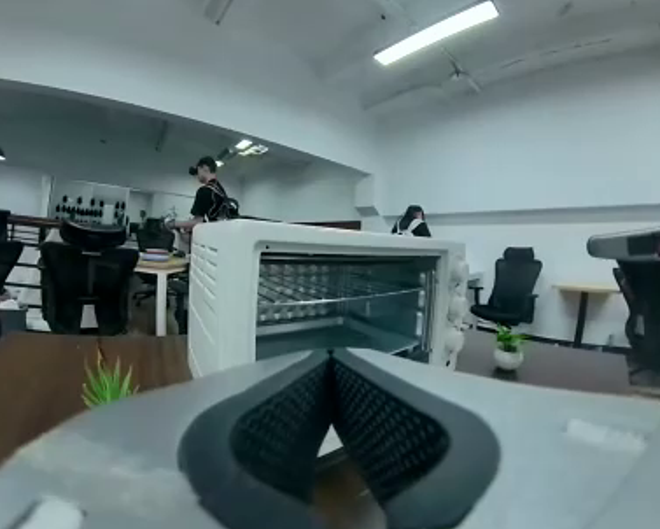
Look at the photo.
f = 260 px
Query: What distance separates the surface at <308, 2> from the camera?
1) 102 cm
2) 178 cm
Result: 2
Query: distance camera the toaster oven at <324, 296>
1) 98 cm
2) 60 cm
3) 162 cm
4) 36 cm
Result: 2
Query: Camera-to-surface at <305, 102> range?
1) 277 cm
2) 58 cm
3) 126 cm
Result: 1
